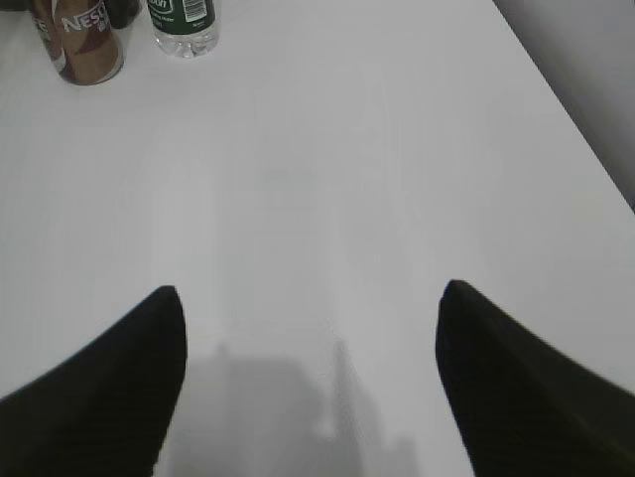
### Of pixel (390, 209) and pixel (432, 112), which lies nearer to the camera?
pixel (390, 209)

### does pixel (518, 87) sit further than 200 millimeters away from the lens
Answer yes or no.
yes

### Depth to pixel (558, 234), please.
342 millimeters

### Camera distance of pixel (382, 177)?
368 millimeters

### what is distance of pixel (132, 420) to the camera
90 millimeters

